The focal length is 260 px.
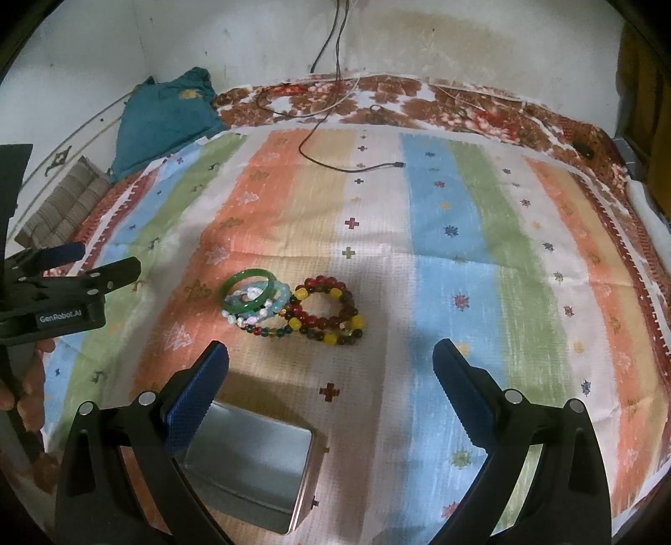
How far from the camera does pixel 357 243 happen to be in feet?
1.089

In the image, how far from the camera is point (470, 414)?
7.1 cm

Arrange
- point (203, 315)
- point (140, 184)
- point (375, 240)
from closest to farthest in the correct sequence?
point (203, 315) → point (375, 240) → point (140, 184)

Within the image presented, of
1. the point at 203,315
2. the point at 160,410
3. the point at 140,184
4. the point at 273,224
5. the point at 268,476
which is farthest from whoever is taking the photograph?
the point at 140,184

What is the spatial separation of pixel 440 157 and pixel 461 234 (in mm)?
230

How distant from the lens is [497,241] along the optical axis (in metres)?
0.320

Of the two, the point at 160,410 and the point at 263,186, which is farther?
the point at 263,186

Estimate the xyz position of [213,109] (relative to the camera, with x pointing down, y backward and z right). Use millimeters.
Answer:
(-588, -705, -430)

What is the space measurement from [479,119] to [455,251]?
1.850 ft

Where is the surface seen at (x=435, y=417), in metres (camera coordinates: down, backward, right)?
(0.133, -0.202, 0.094)

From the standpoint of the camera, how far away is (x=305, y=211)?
0.381 metres

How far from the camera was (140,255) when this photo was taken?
0.356 metres

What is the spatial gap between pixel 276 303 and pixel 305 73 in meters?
0.887

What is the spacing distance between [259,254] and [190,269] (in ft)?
0.350

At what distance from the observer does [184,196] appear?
44.2 cm

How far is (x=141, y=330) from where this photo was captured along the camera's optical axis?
0.270 meters

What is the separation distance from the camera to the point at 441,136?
0.522 metres

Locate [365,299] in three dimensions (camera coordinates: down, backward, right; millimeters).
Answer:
(28, -286, 34)

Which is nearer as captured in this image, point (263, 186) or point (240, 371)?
point (240, 371)

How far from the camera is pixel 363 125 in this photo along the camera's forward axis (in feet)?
1.848

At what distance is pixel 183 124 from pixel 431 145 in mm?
710

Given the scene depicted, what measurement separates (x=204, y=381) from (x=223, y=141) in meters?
0.671

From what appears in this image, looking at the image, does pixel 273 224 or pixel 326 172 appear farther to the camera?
pixel 326 172
